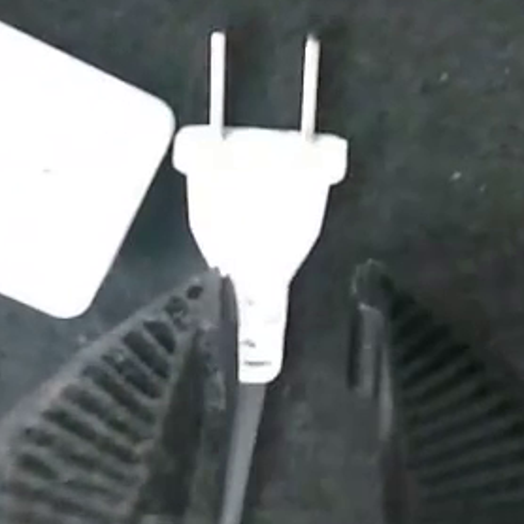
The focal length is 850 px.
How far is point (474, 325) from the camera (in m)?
0.139
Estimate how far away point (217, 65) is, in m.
0.120
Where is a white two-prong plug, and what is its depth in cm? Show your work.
Pixel: (261, 183)
Endpoints: (189, 207), (325, 207)
Apparent span = 325 - 189 = 136 px
True span ~ 1.8 cm
Distance from the camera = focal length * true span / apparent span = 850 * 1.8 / 136 = 11.2 cm
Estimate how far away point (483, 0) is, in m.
0.119
